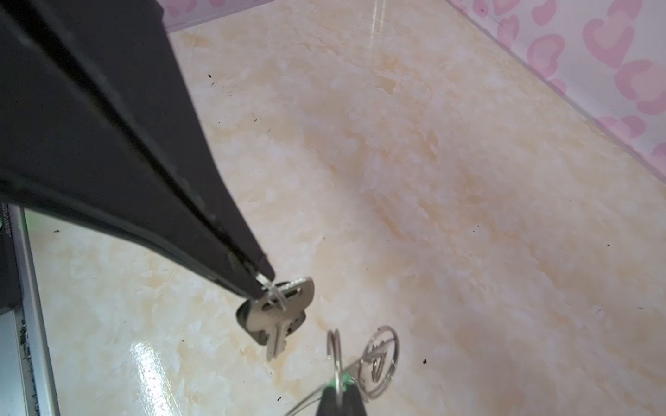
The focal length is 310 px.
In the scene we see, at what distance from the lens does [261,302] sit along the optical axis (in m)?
0.093

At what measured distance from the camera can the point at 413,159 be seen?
412 millimetres

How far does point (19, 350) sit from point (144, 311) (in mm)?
112

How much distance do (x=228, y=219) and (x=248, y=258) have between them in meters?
0.012

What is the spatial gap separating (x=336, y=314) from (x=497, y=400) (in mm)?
166

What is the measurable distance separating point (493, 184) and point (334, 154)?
0.676 ft

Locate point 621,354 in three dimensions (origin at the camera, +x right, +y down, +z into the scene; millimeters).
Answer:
(290, 138, 299)

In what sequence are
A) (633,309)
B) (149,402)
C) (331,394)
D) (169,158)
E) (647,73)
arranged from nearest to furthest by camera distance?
(169,158), (331,394), (149,402), (633,309), (647,73)

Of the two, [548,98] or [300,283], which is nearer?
[300,283]

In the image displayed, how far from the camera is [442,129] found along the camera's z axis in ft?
1.440

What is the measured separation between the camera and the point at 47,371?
0.929 ft

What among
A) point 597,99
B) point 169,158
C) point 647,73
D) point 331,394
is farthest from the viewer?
point 597,99

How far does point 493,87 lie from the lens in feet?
1.583

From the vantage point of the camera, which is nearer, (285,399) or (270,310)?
(270,310)

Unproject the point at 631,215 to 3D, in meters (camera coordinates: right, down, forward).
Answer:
(0.369, 0.009, 0.378)

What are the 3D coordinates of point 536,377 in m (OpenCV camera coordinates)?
(0.195, 0.153, 0.287)

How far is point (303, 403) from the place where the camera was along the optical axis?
0.897 feet

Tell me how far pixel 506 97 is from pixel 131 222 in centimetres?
53.3

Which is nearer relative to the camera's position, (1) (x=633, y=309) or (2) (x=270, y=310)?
(2) (x=270, y=310)

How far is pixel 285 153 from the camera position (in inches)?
16.19

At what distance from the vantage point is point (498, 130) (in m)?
0.440

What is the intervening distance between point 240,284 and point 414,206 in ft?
1.047

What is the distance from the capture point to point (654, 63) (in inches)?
15.70
